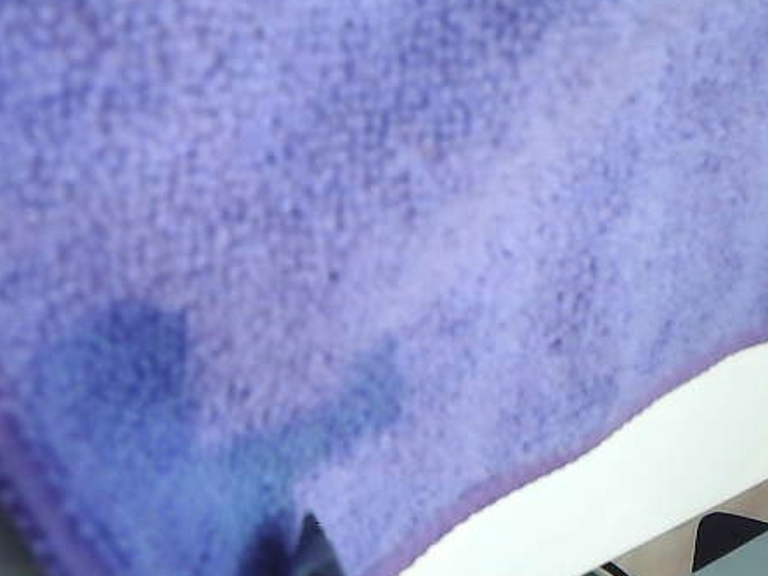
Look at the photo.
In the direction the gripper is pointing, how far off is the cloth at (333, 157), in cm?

Close to 1.7 centimeters.

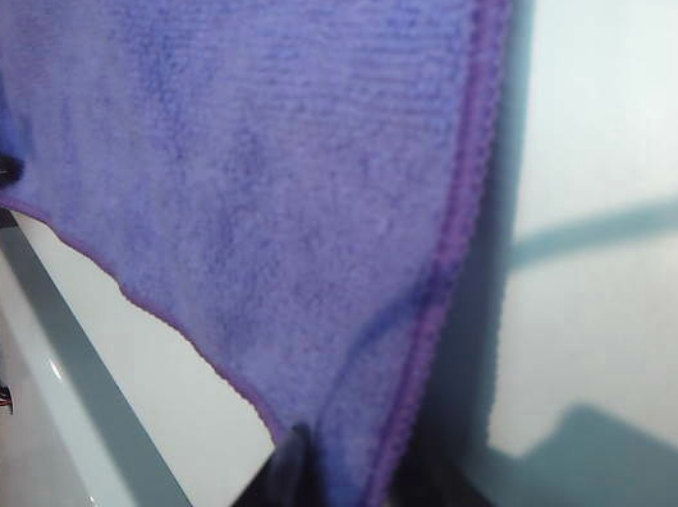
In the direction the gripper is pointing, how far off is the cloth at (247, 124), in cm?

Close to 4.6 centimeters.

